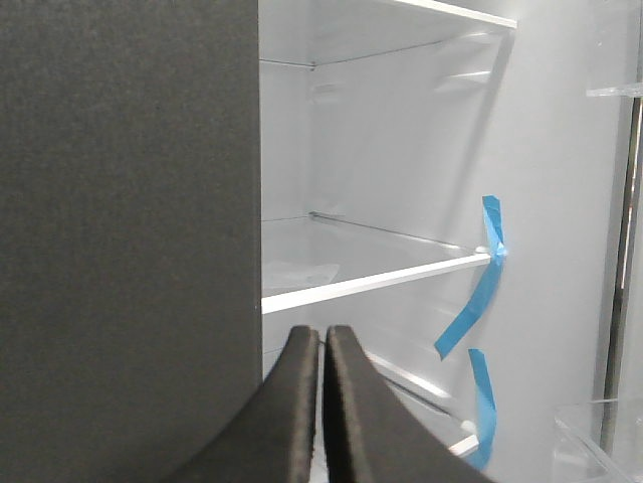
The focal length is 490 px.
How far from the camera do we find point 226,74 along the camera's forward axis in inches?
9.45

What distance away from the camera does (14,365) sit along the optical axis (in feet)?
0.695

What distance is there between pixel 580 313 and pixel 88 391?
446 millimetres

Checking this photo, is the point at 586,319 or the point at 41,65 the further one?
the point at 586,319

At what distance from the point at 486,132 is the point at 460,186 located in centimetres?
6.9

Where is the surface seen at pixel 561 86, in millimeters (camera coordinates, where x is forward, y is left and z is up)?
(486, -232, 131)

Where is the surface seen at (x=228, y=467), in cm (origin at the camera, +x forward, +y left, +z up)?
(6.2, 1.2, -3.0)

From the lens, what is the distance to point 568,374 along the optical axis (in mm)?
506

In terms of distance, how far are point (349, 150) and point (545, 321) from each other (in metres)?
0.354

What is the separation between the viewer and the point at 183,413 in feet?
0.876

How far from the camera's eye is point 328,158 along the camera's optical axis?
2.541 ft

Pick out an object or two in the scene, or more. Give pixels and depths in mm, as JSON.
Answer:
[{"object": "dark grey panel", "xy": [122, 251], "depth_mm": 226}]

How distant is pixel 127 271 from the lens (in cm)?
23.0

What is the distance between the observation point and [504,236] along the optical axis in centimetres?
54.3

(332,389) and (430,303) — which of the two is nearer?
(332,389)

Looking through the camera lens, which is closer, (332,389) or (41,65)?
(332,389)

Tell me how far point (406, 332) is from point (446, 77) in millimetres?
332

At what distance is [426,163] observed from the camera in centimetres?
61.8
